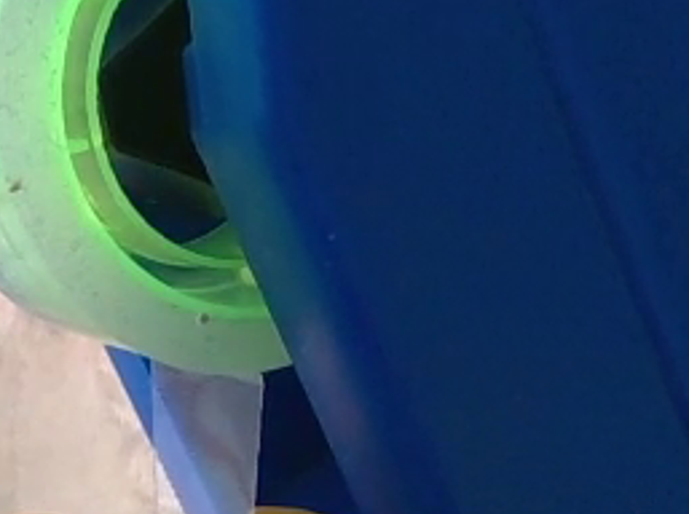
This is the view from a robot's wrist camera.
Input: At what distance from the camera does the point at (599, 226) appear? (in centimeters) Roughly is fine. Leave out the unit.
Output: 8
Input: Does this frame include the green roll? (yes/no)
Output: Yes.
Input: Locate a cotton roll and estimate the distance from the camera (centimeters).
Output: Not in view.
